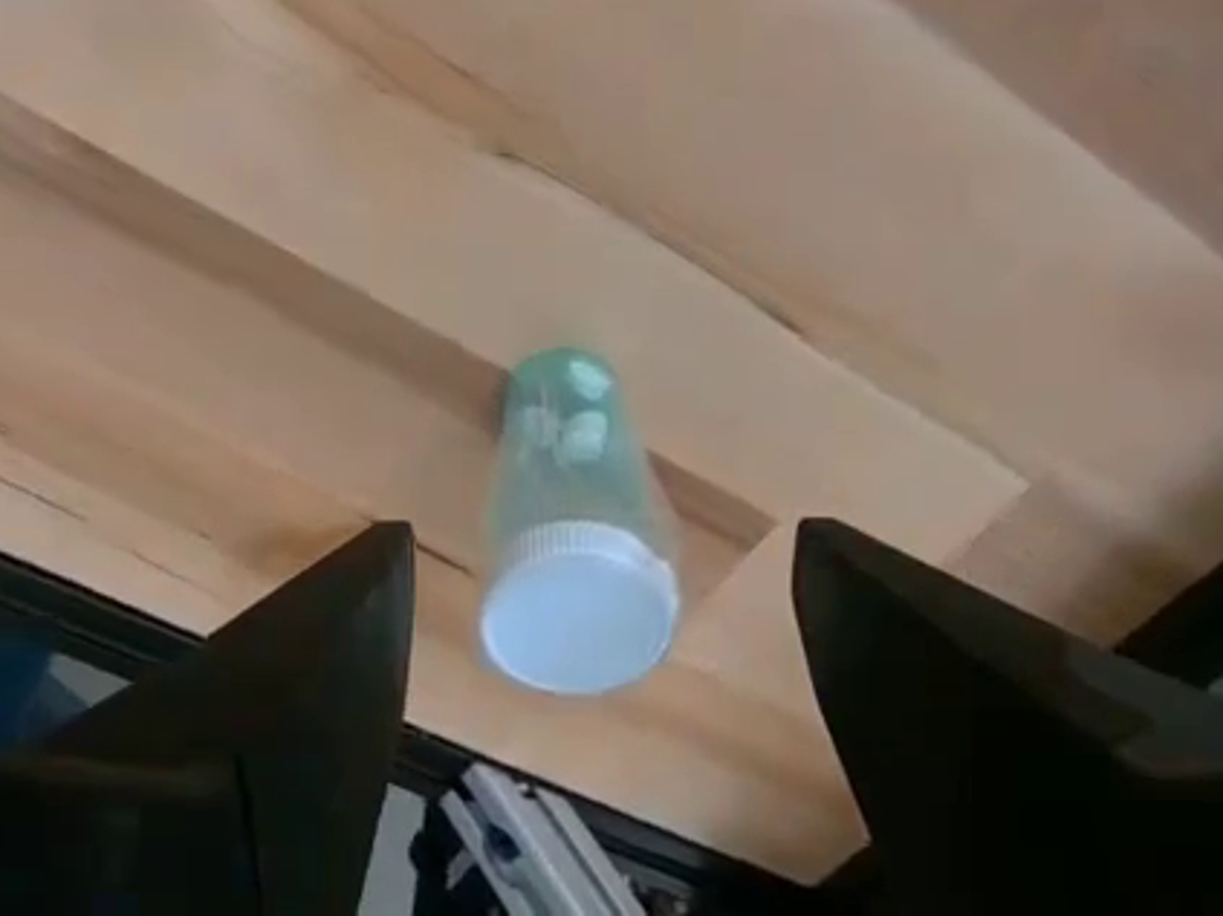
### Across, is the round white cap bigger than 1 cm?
Yes.

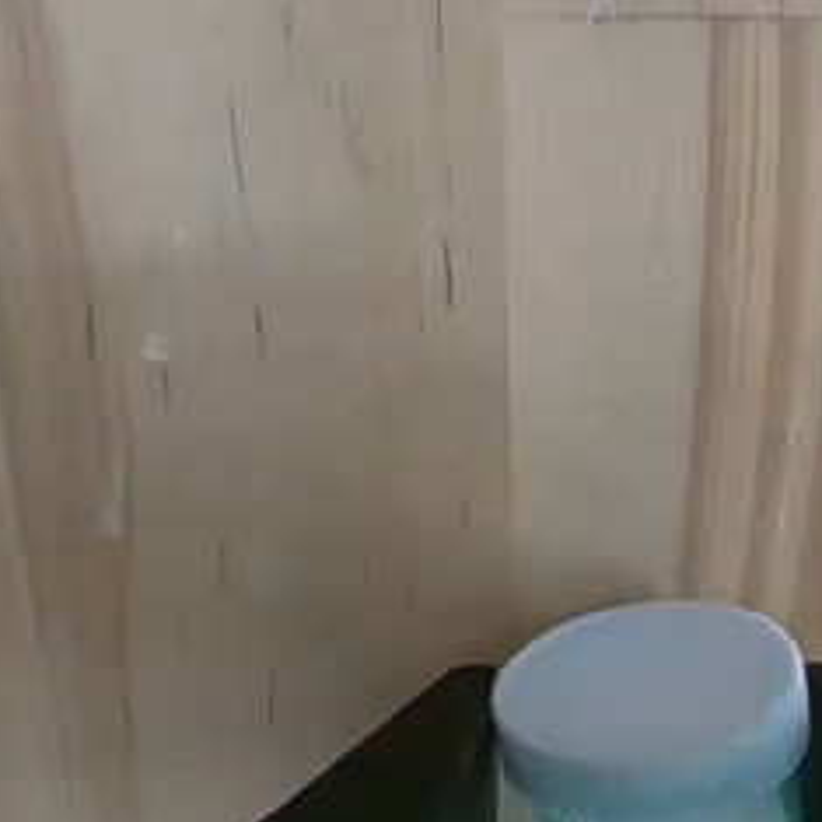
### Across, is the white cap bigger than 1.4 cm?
Yes.

